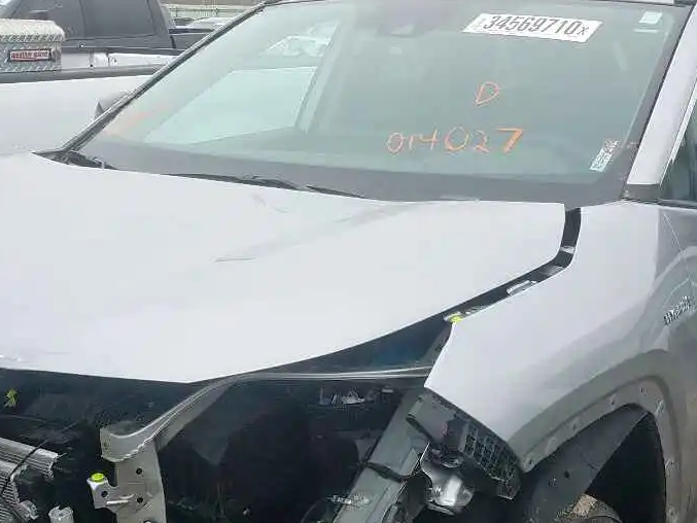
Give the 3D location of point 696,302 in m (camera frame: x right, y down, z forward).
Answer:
(0.80, 0.10, 3.09)

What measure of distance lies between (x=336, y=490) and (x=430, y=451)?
1.06 ft

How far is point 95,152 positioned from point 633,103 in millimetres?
1492

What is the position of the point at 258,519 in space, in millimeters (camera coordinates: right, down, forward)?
(-173, 500, 2527)

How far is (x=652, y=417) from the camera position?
2.96m

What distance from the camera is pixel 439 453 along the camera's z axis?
7.73 feet

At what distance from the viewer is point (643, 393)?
9.44ft

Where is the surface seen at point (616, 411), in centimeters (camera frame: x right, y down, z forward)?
(57, 32, 281)

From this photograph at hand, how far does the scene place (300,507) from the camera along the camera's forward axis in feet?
8.52

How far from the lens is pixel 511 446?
7.85 feet

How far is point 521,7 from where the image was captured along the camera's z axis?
3.80 metres

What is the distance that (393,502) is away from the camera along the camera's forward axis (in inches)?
91.3

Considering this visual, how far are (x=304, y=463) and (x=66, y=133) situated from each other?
369cm

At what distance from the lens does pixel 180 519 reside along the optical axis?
8.02ft

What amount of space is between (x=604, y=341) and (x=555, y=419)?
10.0 inches

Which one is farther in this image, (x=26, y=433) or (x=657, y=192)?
(x=657, y=192)

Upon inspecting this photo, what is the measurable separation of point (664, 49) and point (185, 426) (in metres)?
1.73

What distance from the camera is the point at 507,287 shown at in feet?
8.64

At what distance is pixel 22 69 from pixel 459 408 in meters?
4.13
